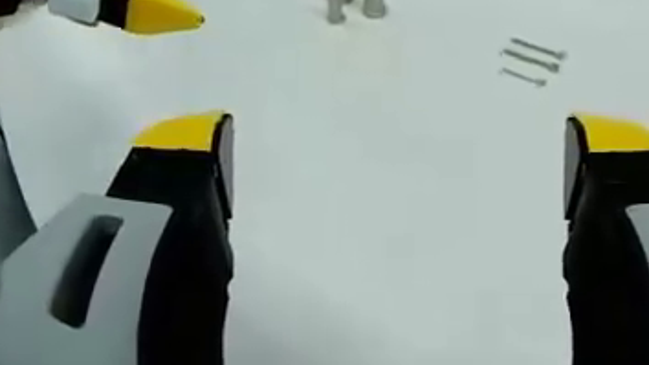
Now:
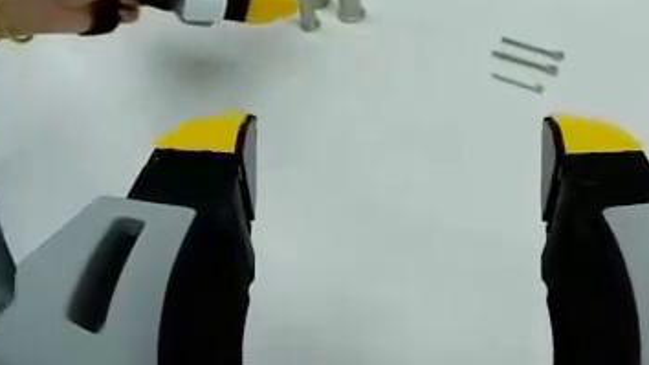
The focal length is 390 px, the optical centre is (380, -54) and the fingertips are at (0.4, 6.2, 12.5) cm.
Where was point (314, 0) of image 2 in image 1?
out of view
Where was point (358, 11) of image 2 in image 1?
[381, 8]
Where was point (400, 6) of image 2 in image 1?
[418, 6]
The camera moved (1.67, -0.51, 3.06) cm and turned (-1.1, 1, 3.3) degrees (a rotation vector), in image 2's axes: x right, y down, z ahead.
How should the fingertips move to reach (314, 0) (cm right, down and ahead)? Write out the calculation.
In image 1: out of view, so can't triangulate
Depth by eye ≈ 36.6 cm
Right of the camera ≈ -6.3 cm
Down from the camera ≈ 5.2 cm
From the fingertips = (right, down, depth) - fingertips = (-6.3, 5.2, 36.6) - (0.4, 6.2, 12.5) = (-6.7, -1.0, 24.1) cm
Is that point where the fingertips would close? no
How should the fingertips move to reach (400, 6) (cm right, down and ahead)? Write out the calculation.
In image 1: (418, 6)
Lens distortion: too large to triangulate
Depth by eye ≈ 36.0 cm
Right of the camera = (x - centre x) · depth / focal length = (400 - 380) · 36.0 / 390 = 1.8 cm
Down from the camera = (y - centre y) · depth / focal length = (6 - (-54)) · 36.0 / 390 = 5.5 cm
From the fingertips = (right, down, depth) - fingertips = (1.8, 5.5, 36.0) - (0.4, 6.2, 12.5) = (1.4, -0.7, 23.5) cm
Is that point where the fingertips would close? no
